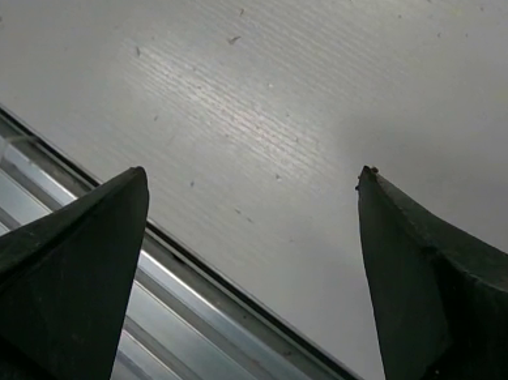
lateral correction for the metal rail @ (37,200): left
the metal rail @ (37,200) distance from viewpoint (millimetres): 308
